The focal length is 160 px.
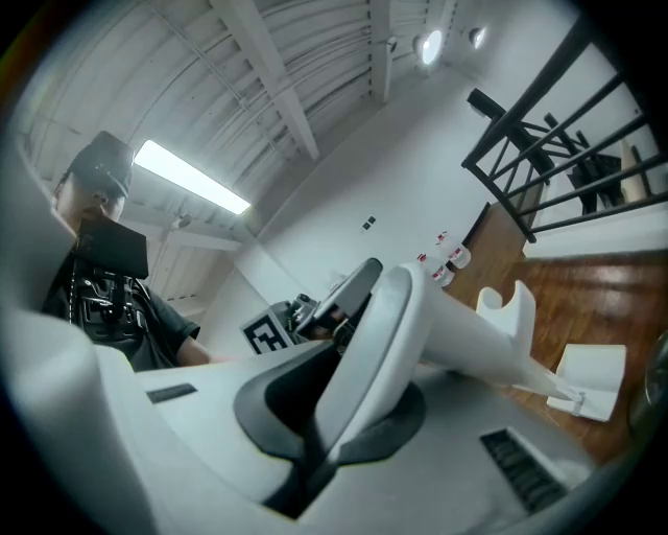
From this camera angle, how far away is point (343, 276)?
2.323 meters

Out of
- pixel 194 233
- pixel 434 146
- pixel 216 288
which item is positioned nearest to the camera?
pixel 194 233

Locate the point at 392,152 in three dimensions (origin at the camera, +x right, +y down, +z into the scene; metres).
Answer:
(0.959, -1.823, 2.159)

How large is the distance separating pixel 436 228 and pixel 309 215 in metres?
1.977

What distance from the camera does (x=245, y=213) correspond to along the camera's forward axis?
97.23 inches

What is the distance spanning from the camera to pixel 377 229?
2252mm

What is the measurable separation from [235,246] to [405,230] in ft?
8.755

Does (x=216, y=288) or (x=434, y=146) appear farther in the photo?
(x=216, y=288)

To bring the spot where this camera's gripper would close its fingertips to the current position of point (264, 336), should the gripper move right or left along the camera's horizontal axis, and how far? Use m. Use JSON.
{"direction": "left", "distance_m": 0.077}

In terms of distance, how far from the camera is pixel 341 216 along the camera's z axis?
2.329m

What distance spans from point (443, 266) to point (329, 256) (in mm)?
1620

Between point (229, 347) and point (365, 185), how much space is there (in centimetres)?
385.5

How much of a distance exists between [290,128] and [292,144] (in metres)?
0.371

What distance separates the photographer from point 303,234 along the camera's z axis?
241.9cm

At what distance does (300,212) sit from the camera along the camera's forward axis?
2.420 meters

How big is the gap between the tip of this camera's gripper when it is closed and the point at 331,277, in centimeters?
206.6

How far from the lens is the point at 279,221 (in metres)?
2.468

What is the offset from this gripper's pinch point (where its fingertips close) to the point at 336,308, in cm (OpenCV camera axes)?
(1.0, 0.0, 7.4)

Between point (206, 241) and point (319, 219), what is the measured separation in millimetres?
1647

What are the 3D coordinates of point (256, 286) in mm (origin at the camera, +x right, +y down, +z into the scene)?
(-1253, 371, 2359)

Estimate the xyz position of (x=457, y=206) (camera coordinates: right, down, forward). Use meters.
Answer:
(1.951, -0.907, 2.025)

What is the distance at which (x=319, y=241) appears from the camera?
2382mm

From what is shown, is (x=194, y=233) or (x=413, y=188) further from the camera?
(x=413, y=188)

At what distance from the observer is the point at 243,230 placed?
2.427 metres

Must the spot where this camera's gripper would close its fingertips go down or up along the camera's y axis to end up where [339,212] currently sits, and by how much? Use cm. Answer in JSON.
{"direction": "up", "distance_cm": 83.4}

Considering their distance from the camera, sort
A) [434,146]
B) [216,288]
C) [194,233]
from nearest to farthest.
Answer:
[194,233] < [434,146] < [216,288]
